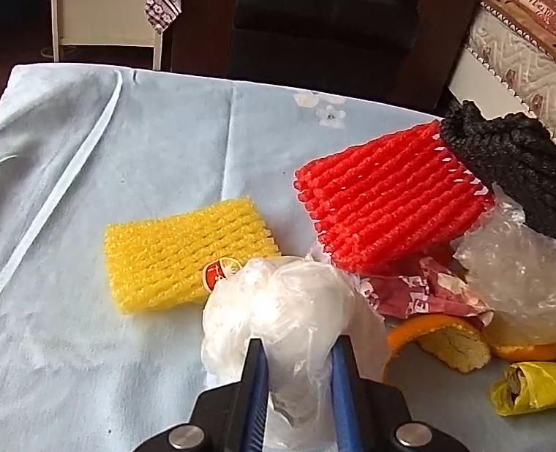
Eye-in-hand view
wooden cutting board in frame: No.
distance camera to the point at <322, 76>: 137.0 centimetres.
